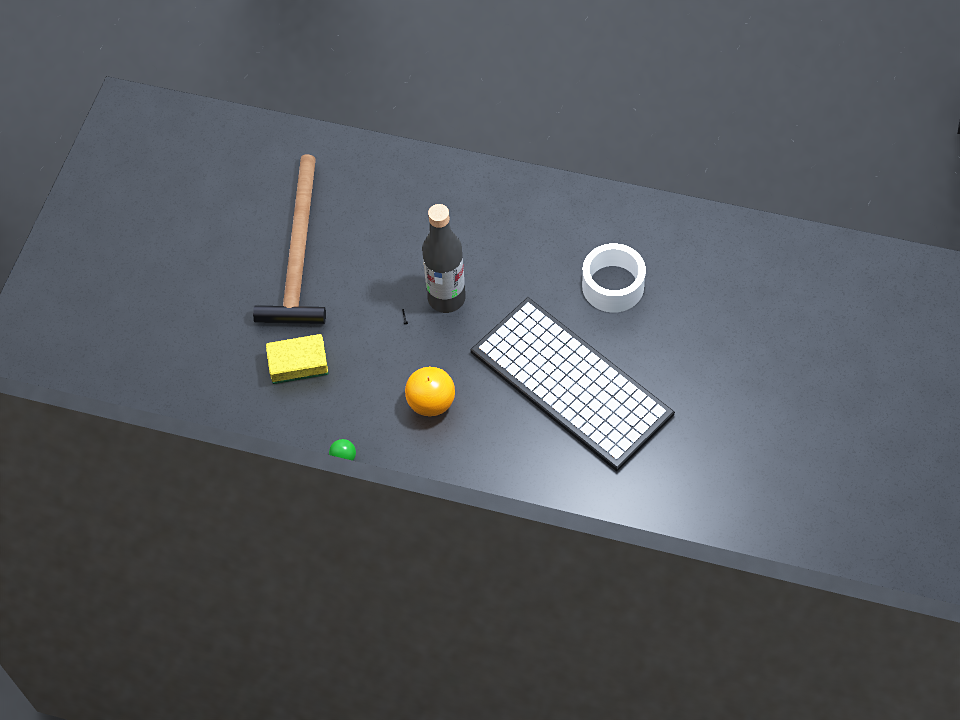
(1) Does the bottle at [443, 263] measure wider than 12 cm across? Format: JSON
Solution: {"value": false}
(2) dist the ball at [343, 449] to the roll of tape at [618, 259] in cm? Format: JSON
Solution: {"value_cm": 54}
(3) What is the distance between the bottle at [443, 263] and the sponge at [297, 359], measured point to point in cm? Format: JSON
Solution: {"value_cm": 27}
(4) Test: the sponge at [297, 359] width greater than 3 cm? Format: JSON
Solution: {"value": true}
